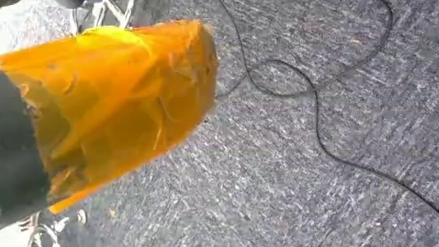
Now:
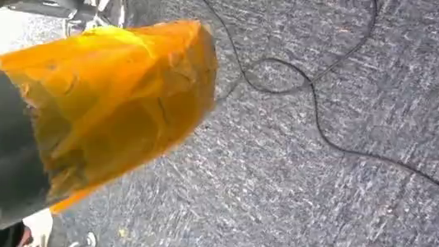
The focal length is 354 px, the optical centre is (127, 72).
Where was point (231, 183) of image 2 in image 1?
[224, 178]
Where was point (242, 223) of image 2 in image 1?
[231, 218]
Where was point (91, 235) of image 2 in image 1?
[81, 211]
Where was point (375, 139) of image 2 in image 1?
[373, 153]
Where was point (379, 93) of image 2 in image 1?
[382, 108]
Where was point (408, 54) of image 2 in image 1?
[418, 73]
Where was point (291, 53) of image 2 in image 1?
[299, 58]
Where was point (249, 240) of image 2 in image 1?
[236, 235]
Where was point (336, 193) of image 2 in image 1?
[327, 201]
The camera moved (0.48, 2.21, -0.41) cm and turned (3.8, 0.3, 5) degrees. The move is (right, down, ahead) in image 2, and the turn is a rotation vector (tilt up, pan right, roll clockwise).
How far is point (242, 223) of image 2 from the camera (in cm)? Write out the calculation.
Same point in image 1: (231, 218)
Lens distortion: small
Without the rotation = (231, 218) rotated by (-3.8, -0.3, -5) degrees = (246, 236)
Disparity in y = 236 − 223 = 13 px
Pixels from centre = 236 − 72 = 164 px
Depth = (focal length × move down − pixels from centre × move ahead) ÷ disparity = (354 × 2.21 − 164 × (-0.41)) ÷ 13 = (782.34 − (-67.24)) ÷ 13 = 849.58 ÷ 13 = 65.4 cm
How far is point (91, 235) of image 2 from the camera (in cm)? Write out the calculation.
Same point in image 1: (81, 211)
Lens distortion: small
Without the rotation = (81, 211) rotated by (-3.8, -0.3, -5) degrees = (91, 243)
Disparity in y = 243 − 235 = 8 px, too small to triangulate
Depth ≈ 104.3 cm
